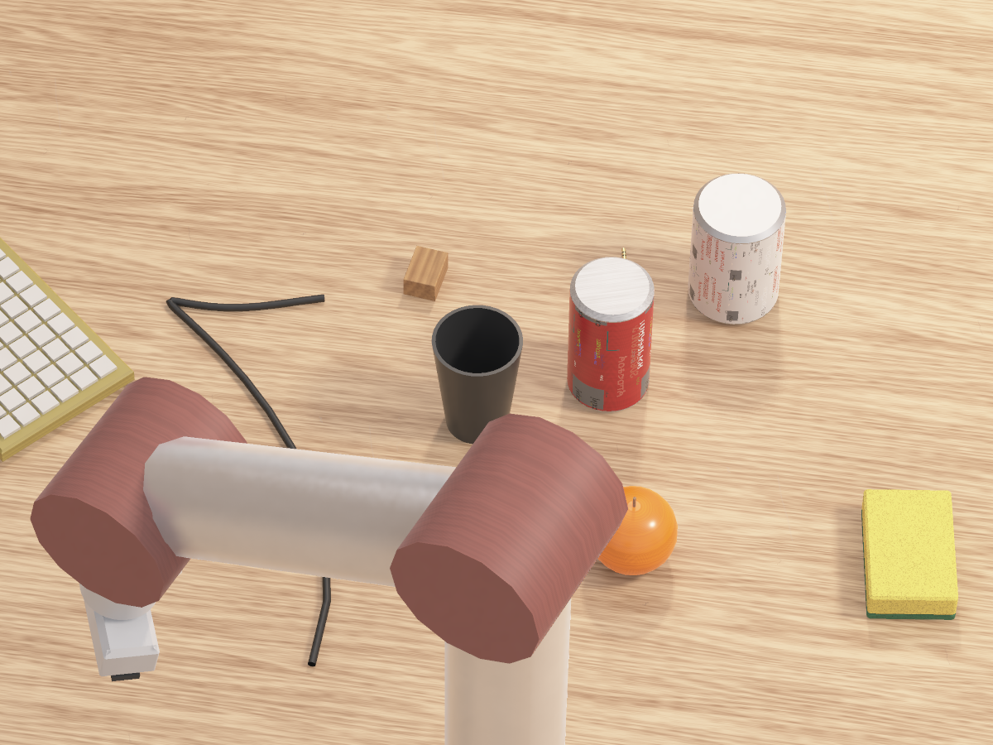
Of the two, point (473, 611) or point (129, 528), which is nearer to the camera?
point (473, 611)

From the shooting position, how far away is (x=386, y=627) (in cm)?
317.1

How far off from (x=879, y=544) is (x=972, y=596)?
8.3 centimetres

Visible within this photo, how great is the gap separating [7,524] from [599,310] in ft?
1.62

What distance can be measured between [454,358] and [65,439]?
0.32 m

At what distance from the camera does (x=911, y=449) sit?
328.1 centimetres

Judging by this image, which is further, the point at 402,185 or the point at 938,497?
the point at 402,185

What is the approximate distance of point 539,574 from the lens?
2.52 metres

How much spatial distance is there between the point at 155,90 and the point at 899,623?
0.81 m

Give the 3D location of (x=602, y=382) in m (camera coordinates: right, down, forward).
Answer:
(0.084, 0.008, 3.269)

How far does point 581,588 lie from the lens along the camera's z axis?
3.19 m

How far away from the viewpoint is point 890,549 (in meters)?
3.19

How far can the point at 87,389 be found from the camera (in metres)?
3.30

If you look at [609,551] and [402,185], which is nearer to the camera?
[609,551]

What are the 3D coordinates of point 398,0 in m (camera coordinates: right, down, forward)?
(-0.085, -0.322, 3.581)

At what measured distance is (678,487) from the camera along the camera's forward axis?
128.19 inches

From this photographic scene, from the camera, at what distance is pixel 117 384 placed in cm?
330.6

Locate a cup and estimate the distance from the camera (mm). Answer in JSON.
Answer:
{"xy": [476, 367], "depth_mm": 3285}
